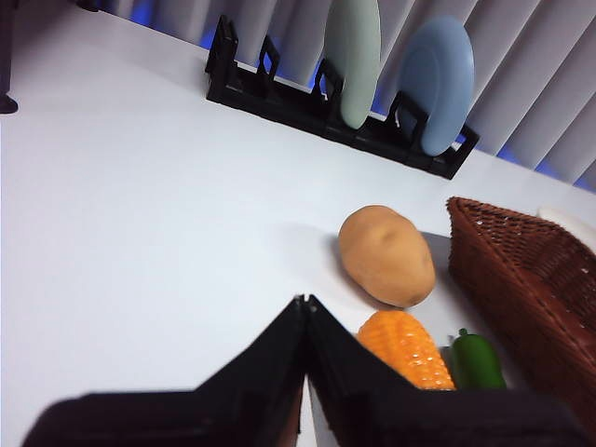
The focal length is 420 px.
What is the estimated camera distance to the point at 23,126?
331 mm

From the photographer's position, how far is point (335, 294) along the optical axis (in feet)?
1.07

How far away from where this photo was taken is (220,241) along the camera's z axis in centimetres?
31.9

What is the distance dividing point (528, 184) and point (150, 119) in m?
0.78

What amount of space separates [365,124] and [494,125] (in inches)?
17.30

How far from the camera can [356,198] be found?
0.48m

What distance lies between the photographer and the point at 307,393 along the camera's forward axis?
0.24m

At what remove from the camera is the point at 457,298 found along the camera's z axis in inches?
15.52

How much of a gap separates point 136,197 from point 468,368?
0.26 m

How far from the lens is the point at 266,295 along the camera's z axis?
0.29m

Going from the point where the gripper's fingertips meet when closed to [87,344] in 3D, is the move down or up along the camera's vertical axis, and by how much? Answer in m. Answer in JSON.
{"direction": "down", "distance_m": 0.033}

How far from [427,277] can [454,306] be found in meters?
0.10

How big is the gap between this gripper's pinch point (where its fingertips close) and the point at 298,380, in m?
0.03

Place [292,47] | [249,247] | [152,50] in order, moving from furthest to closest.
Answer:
[292,47]
[152,50]
[249,247]

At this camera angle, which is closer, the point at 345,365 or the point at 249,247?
the point at 345,365

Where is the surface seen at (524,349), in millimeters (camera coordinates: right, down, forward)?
(170, 97, 329)

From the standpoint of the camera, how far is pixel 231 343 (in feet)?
0.82

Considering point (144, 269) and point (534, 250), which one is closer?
point (144, 269)

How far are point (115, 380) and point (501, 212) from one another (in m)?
0.38

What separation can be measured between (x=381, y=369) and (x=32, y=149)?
1.065 ft

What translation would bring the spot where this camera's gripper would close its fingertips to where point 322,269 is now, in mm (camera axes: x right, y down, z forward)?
(14, 10, 213)

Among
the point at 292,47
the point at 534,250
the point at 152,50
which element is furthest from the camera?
the point at 292,47

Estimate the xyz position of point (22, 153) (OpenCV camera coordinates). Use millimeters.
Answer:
(-203, -51, 305)

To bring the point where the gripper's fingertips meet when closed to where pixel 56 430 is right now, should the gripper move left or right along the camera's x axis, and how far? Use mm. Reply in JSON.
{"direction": "left", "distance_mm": 30}

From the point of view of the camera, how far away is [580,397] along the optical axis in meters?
0.28

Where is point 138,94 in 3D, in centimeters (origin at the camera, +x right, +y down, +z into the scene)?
(-18.1, -14.1, 46.1)

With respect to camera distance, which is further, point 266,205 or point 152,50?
point 152,50
